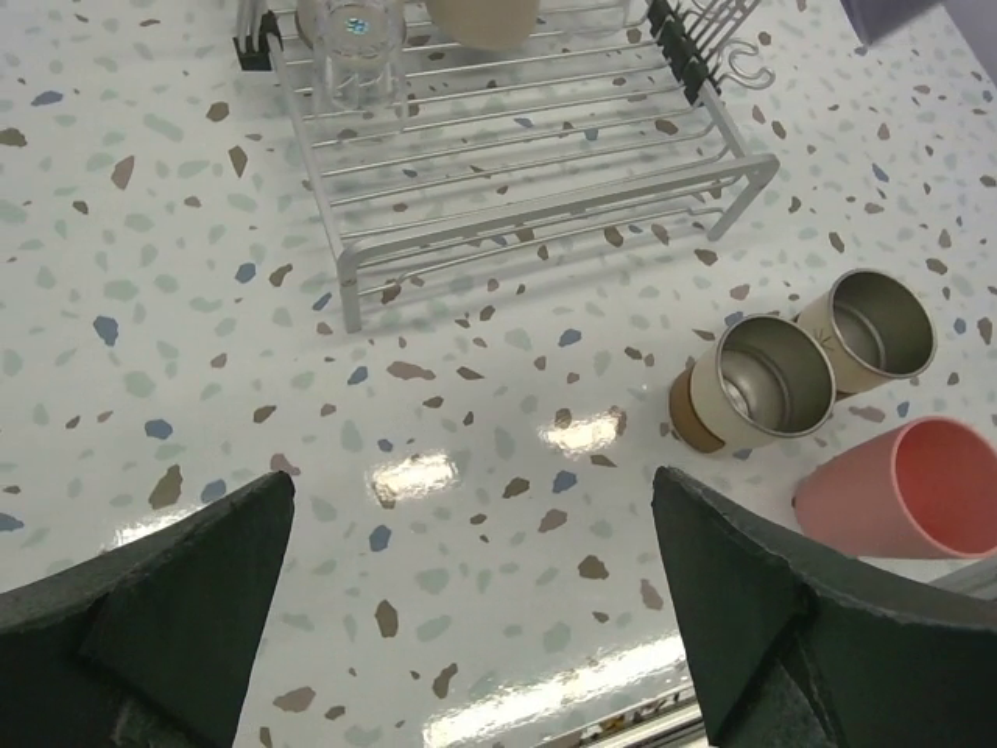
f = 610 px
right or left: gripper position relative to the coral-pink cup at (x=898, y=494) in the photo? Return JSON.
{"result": "left"}
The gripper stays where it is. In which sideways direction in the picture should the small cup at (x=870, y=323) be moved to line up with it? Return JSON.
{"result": "left"}
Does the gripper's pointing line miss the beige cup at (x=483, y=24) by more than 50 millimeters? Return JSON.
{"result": false}
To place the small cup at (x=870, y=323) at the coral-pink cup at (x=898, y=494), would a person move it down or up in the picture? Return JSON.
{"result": "down"}
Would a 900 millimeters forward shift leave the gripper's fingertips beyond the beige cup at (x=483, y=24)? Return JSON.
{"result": true}
